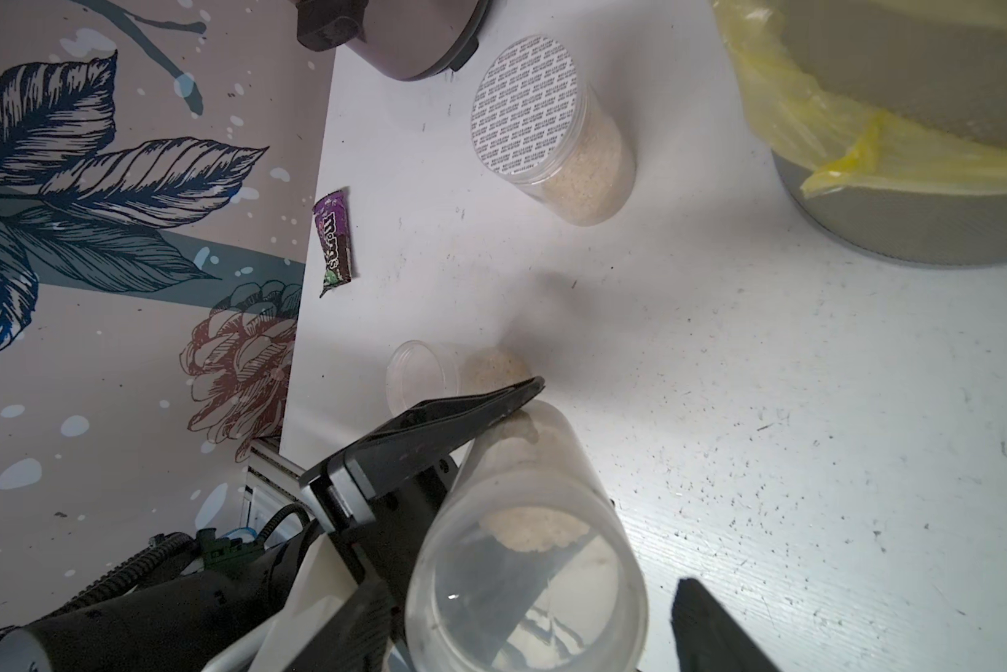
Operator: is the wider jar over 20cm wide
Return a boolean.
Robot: false
